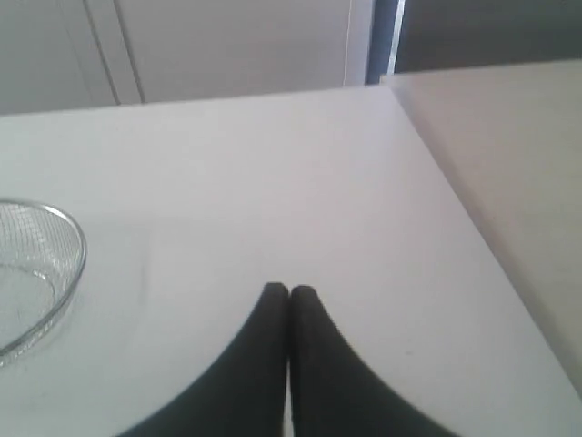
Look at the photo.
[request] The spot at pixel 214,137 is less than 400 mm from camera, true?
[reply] No.
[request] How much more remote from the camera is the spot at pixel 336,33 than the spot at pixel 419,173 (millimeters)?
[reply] 328
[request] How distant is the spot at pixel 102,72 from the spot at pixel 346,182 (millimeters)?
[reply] 618
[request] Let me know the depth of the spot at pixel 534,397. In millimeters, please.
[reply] 363
